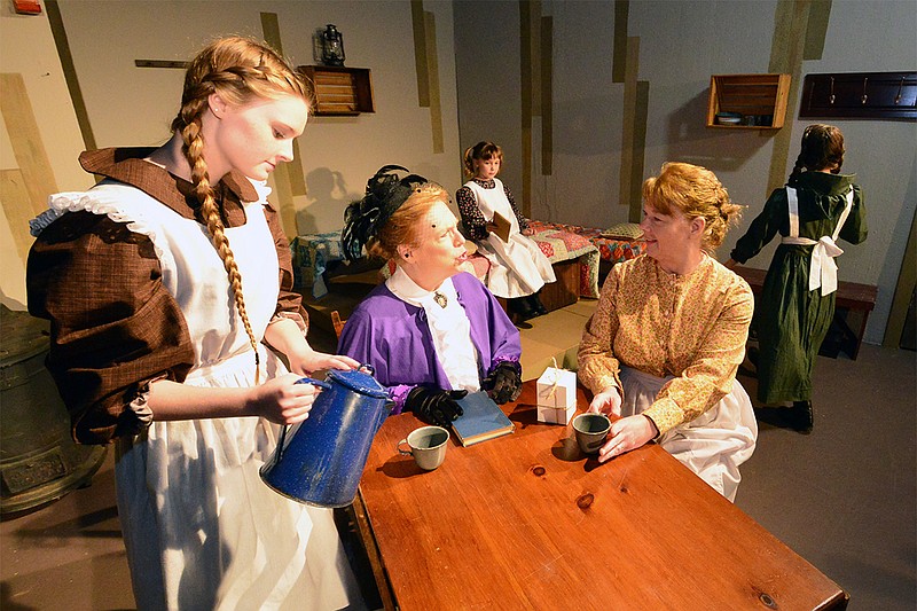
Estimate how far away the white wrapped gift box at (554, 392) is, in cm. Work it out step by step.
Edges: (556, 367), (556, 424)
Physical span ≈ 15.0 cm
Span in pixels = 424 - 367 = 57 px
Focal length ≈ 510 px
Distance from the camera = focal length · physical span / span in pixels = 510 · 15.0 / 57 = 134.2 cm
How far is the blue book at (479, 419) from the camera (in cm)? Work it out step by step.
Edges: (451, 429), (504, 413)
Physical span ≈ 14.8 cm
Span in pixels = √((504 - 451)² + (429 - 413)²) = 55 px
Distance from the camera = focal length · physical span / span in pixels = 510 · 14.8 / 55 = 137.2 cm
